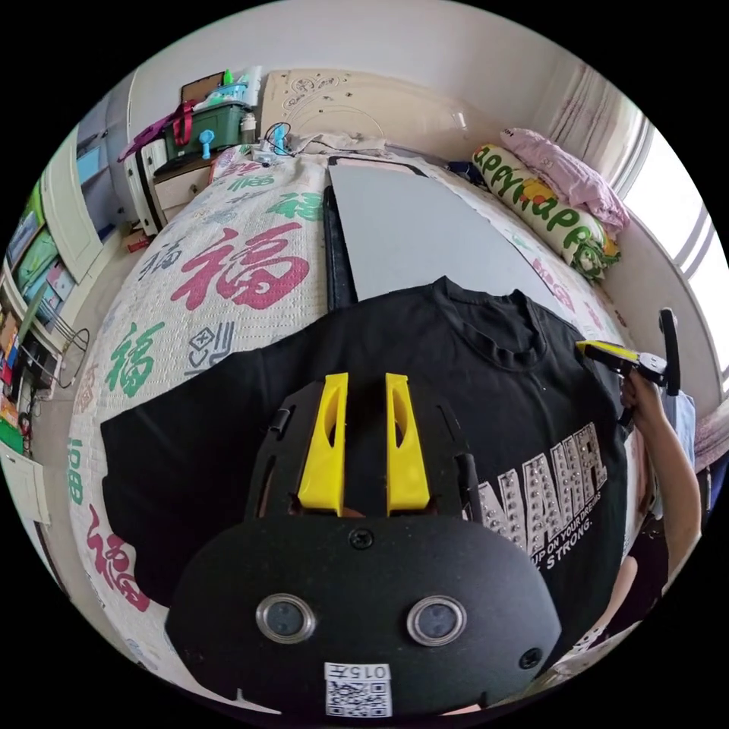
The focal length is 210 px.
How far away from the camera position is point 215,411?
18.6 centimetres

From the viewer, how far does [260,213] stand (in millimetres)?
414

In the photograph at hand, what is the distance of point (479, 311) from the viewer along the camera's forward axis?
1.030 ft

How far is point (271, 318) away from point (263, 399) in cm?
12.6

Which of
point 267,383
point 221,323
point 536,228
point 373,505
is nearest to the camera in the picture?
point 373,505

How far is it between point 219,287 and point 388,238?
12.96 inches

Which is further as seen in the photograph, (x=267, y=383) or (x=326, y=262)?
(x=326, y=262)

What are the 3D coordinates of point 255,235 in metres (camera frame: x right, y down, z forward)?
(-0.242, -0.290, 0.366)

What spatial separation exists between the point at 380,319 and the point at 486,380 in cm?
16.3

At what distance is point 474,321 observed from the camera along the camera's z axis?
11.88 inches

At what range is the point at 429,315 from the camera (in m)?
0.288

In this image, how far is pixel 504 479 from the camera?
20.4 centimetres

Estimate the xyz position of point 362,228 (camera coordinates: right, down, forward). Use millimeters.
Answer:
(-12, -300, 391)

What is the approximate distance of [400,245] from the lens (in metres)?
0.376

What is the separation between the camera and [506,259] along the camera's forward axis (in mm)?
462

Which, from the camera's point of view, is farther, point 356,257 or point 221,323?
point 356,257

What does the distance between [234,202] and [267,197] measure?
10.8 centimetres

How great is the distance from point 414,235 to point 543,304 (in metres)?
0.354

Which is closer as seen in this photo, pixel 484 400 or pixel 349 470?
pixel 349 470

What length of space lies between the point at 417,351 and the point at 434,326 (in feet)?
0.171

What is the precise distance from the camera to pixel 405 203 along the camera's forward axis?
510 millimetres

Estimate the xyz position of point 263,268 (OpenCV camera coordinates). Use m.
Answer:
(-0.182, -0.177, 0.319)

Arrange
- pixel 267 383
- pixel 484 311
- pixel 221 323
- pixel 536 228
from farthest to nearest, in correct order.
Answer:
pixel 536 228 → pixel 484 311 → pixel 221 323 → pixel 267 383
